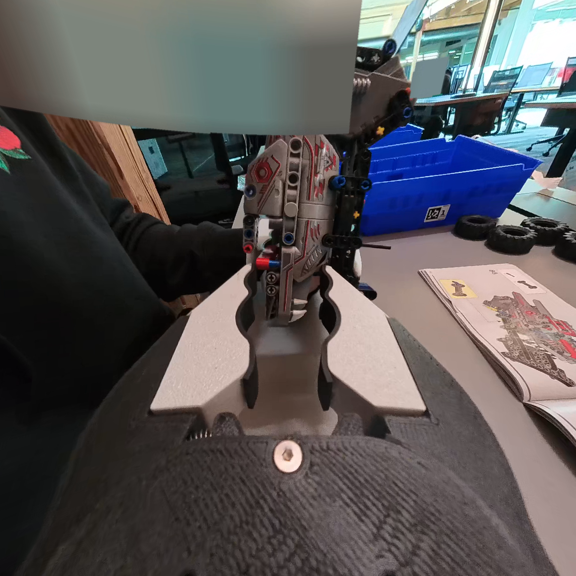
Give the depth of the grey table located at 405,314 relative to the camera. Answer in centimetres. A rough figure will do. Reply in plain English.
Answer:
The image puts the grey table located at 405,314 at a depth of 29 centimeters.
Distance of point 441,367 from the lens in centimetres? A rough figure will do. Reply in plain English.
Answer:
Seen from the camera, point 441,367 lies at a depth of 7 centimeters.
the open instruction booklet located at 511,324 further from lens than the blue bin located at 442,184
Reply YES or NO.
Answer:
NO.
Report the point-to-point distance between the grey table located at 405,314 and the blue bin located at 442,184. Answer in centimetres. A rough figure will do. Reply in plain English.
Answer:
The estimated distance from the blue bin located at 442,184 to the grey table located at 405,314 is 25 centimeters.
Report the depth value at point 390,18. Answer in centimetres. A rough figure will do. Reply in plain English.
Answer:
The estimated depth of point 390,18 from the camera is 445 centimeters.
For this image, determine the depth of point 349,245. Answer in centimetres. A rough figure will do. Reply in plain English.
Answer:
The depth of point 349,245 is 14 centimeters.
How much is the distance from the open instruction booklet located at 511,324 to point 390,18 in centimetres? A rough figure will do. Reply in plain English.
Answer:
Going straight from the open instruction booklet located at 511,324 to point 390,18 covers 673 centimeters.
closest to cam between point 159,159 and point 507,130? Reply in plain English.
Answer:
Measured from the camera, the closer of point 159,159 and point 507,130 is point 159,159.
